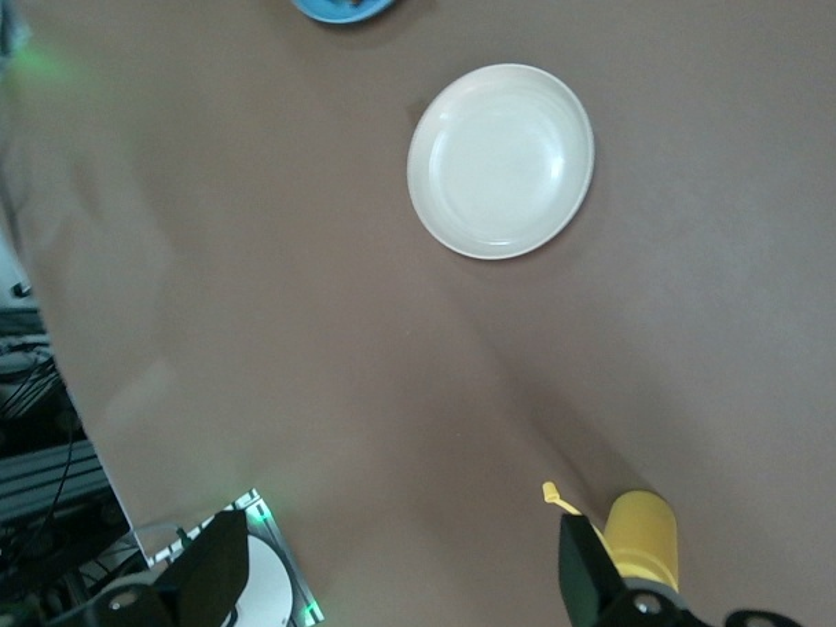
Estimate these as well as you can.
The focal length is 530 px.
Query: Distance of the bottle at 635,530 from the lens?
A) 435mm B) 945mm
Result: A)
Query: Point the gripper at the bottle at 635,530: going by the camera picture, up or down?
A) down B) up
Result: A)
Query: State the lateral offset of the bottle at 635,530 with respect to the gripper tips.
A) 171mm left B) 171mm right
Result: B)
